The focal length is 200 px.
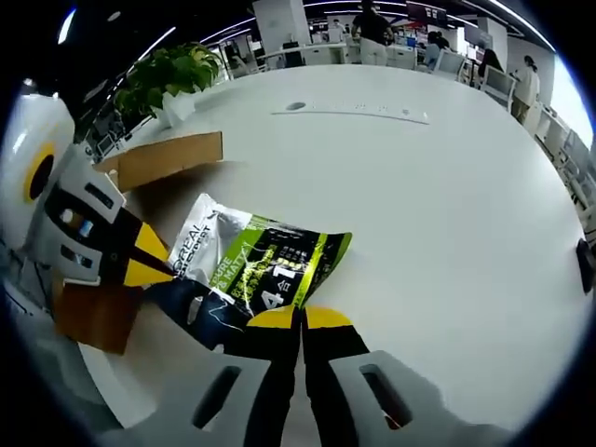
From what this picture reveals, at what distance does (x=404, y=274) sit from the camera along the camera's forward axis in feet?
0.417

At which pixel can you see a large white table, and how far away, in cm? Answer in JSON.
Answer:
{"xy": [447, 187], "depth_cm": 16.5}

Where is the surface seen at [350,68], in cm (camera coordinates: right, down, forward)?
(19.3, -57.2, 55.7)

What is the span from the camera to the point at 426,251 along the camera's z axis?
133 mm

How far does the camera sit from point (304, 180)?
20.5 centimetres

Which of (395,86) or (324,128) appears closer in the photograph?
(324,128)

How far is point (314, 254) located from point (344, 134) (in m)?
0.185

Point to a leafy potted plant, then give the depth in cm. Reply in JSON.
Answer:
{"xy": [172, 74], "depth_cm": 35.7}

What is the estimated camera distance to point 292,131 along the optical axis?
0.913 ft

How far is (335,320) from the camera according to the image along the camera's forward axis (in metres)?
0.084

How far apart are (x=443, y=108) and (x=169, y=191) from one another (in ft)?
1.796

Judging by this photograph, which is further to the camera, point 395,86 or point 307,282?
point 395,86

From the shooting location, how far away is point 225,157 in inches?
10.61

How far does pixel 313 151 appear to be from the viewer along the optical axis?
235 millimetres

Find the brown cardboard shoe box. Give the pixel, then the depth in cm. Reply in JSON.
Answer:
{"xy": [150, 162], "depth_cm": 14.0}

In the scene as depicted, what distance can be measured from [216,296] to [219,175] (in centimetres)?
16.7

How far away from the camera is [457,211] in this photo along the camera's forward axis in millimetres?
146

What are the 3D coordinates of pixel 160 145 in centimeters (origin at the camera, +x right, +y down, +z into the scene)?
(-13.2, -7.1, 14.3)

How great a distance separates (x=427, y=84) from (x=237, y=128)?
578 millimetres

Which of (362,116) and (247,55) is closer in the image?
(362,116)
